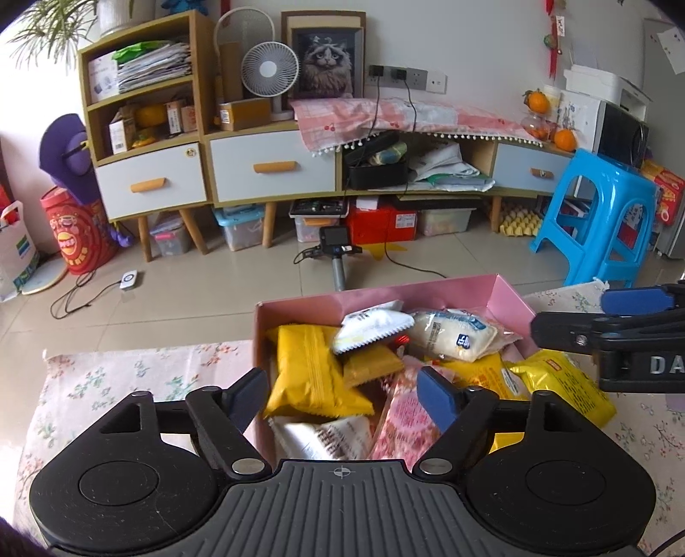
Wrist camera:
**Question:** Pixel <74, 210> and pixel <539, 126>: which is further from the camera? Format: JSON
**Answer:** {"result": "pixel <539, 126>"}

**Question:** Depth order question: does pixel <411, 213> come after pixel <210, 339> going away from the camera? Format: JSON
**Answer:** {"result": true}

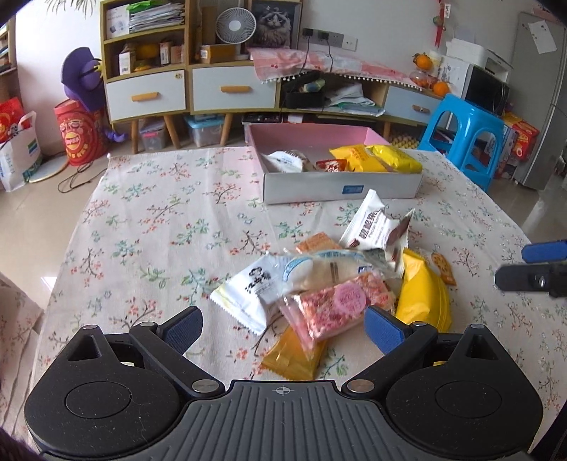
**Question:** Pixel <287, 354> and pixel <408, 93>: which is further from the camera? Format: JSON
**Answer:** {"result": "pixel <408, 93>"}

**Question:** Depth order question: does pixel <413, 261> come after pixel <302, 133> going away from the camera? Format: JSON
**Answer:** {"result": false}

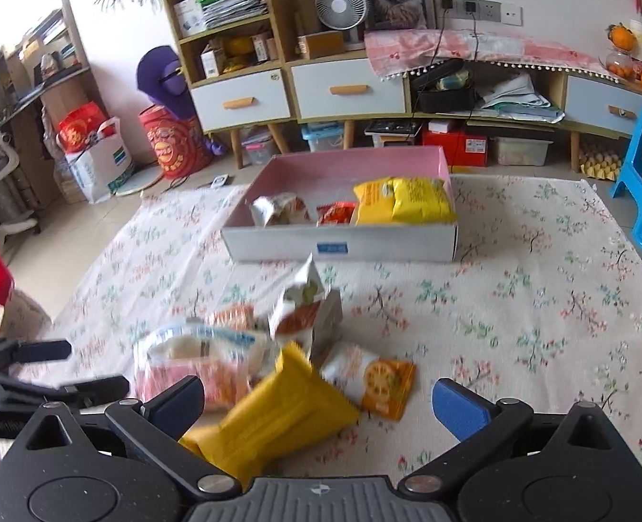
**Question:** Pixel <274, 188> and pixel <205, 329>: which is further from the camera? Format: JSON
**Answer:** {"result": "pixel <274, 188>"}

**Question:** Depth order question: does pixel <97, 192> come after pixel <348, 107> going away from the camera? Format: JSON
**Answer:** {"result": true}

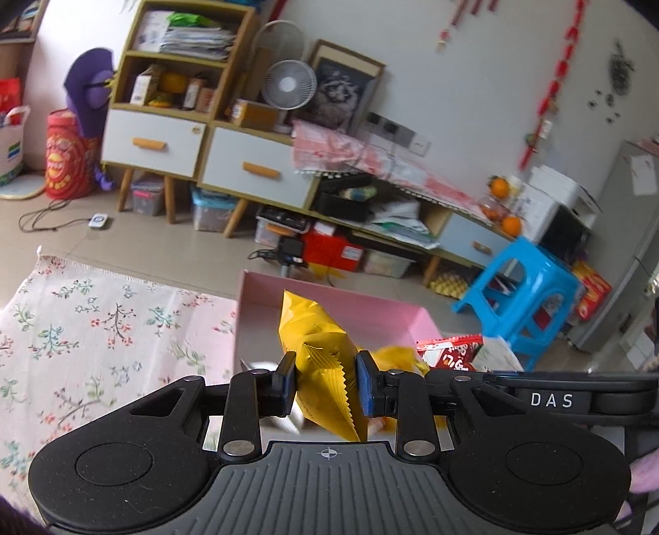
**Question:** Pixel <241, 160> and pixel <308, 108>: which is further from the camera? Format: JSON
**Answer:** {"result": "pixel <308, 108>"}

**Question:** Depth order question: does pixel <511, 359> come after pixel <328, 340> going away from the camera? Format: JSON
**Answer:** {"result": true}

